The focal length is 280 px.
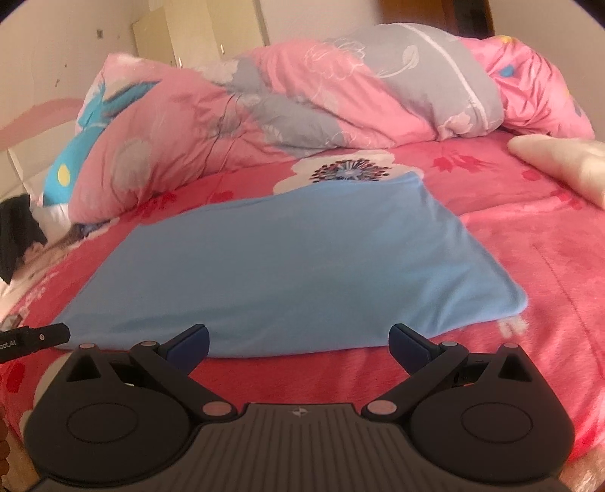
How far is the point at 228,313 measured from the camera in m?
0.22

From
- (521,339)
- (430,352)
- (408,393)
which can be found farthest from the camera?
(521,339)

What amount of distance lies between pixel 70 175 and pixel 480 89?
3.128 ft

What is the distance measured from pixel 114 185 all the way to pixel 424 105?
618 millimetres

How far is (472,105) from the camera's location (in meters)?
0.44

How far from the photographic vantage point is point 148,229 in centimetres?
40.5

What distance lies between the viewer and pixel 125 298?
0.26 m

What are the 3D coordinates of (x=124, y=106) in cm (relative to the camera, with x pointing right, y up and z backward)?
(-41.6, 35.9, -49.9)

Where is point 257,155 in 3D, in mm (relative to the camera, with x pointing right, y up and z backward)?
(-87, 210, -544)

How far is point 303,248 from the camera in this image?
0.901 ft

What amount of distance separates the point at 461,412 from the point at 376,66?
535mm

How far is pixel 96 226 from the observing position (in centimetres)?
52.0

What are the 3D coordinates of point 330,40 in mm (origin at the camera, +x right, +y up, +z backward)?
(60, 438, -440)

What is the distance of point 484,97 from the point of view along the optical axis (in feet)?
1.40

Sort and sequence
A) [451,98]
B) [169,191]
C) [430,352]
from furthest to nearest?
[169,191] → [451,98] → [430,352]

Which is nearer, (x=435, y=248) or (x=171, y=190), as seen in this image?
(x=435, y=248)

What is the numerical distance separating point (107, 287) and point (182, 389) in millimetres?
305

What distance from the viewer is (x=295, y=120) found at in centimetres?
48.5

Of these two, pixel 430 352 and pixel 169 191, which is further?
pixel 169 191

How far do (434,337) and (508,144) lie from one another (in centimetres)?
51.0

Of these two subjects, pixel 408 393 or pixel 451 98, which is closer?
pixel 408 393

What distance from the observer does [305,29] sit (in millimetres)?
1797

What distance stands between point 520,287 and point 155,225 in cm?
48.1
